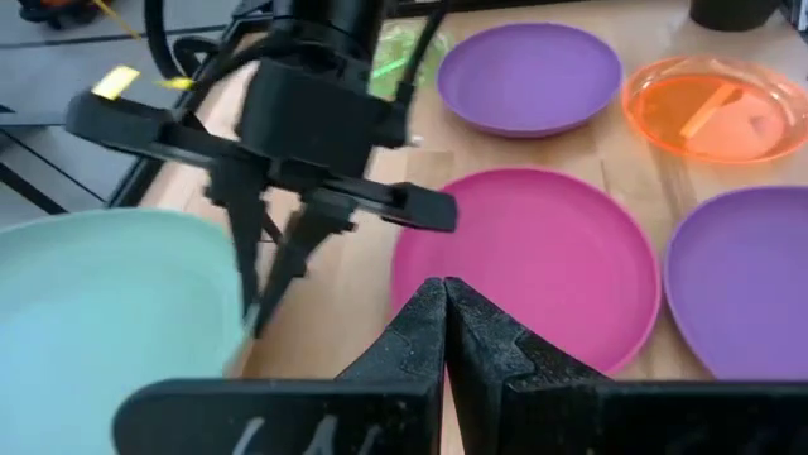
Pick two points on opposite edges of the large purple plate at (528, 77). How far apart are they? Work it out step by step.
Physical size ≈ 19.5 cm
Edge pixels: (438, 80), (620, 80)
Size in pixels = 620 - 438 = 182 px
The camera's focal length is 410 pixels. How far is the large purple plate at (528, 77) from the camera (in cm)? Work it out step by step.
Distance from the camera = focal length · physical size / size in pixels = 410 · 19.5 / 182 = 43.9 cm
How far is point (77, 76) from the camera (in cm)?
265.3
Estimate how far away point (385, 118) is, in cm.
15.4
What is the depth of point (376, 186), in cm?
22.1
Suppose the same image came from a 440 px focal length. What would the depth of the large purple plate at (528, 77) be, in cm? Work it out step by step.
Distance from the camera = focal length · physical size / size in pixels = 440 · 19.5 / 182 = 47.1 cm
